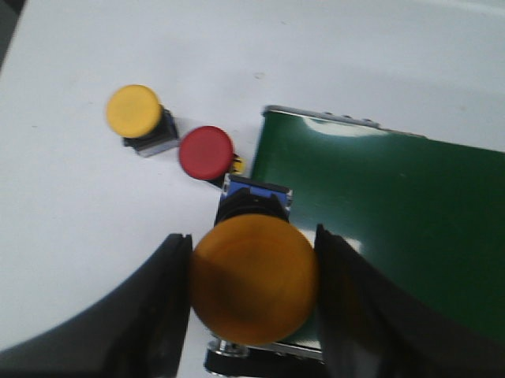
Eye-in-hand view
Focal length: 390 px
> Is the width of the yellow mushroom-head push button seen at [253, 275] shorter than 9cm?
Yes
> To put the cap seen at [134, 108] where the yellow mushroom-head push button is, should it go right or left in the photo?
Right
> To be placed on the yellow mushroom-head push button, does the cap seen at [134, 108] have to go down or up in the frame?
Down
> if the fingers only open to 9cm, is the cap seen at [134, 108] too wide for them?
No
